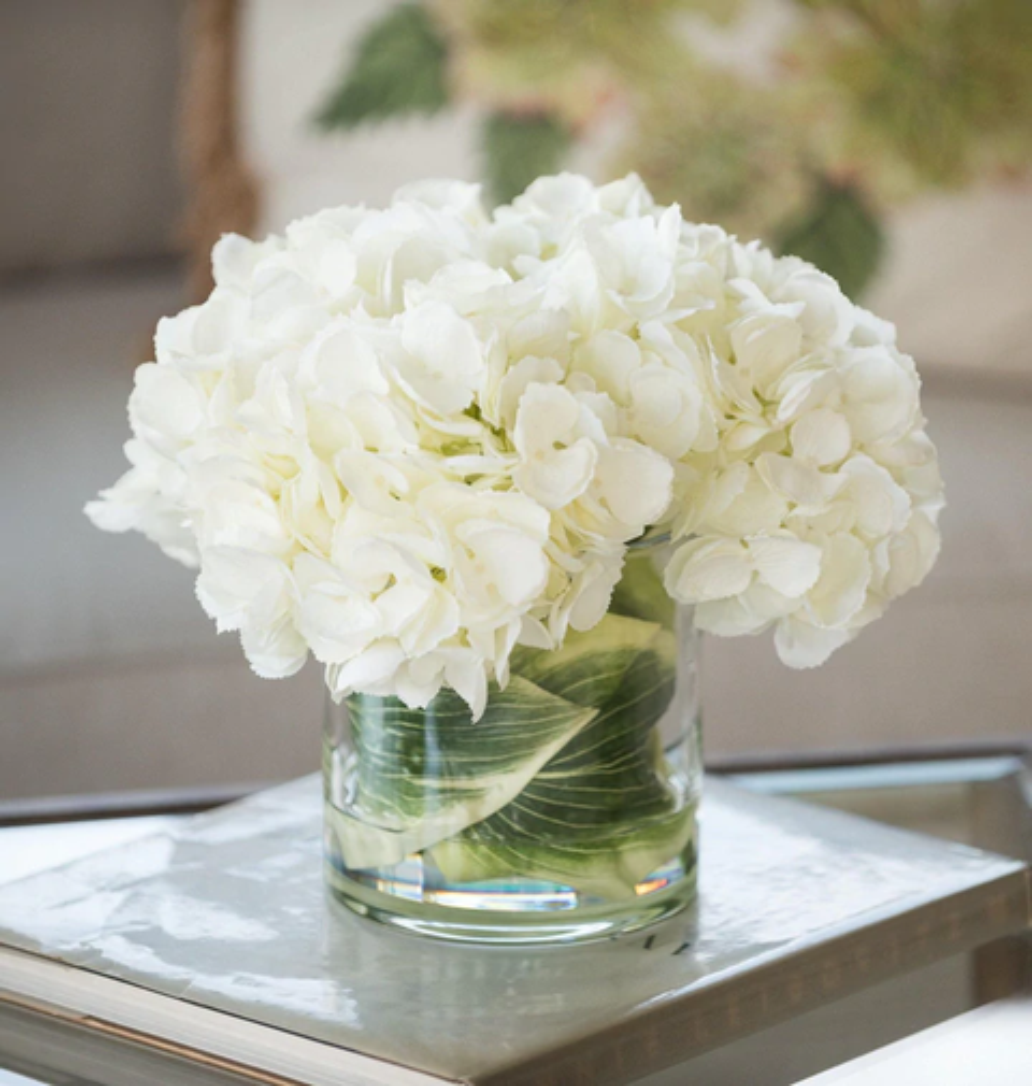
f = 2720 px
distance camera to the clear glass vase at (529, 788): 0.864 m
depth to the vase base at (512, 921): 0.878 m
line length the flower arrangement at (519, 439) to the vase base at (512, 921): 0.178 m
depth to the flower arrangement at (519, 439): 0.786 m
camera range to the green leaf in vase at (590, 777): 0.871 m
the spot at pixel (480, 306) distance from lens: 0.812 m
